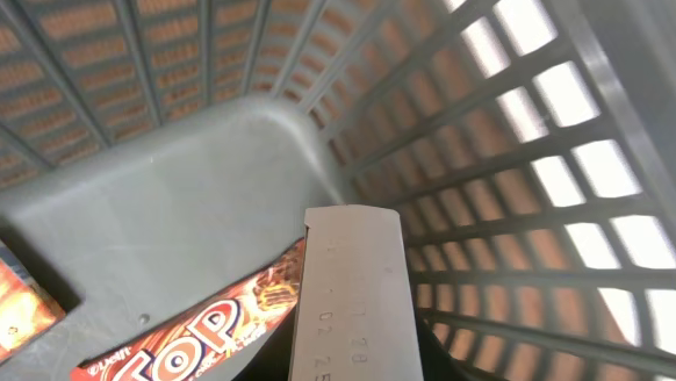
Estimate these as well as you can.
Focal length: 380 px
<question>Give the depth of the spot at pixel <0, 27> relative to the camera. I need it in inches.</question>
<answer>5.4</answer>
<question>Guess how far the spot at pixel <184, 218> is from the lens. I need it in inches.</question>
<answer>11.1</answer>
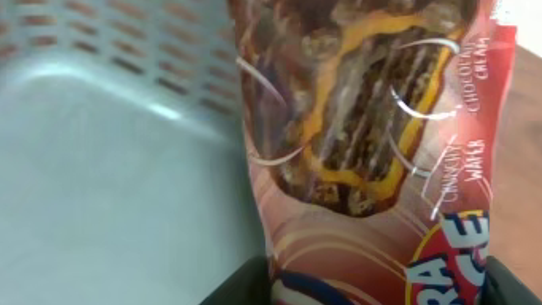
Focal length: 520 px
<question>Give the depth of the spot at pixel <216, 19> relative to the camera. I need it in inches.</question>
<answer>12.3</answer>
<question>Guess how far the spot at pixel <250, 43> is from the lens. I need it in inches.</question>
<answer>2.9</answer>
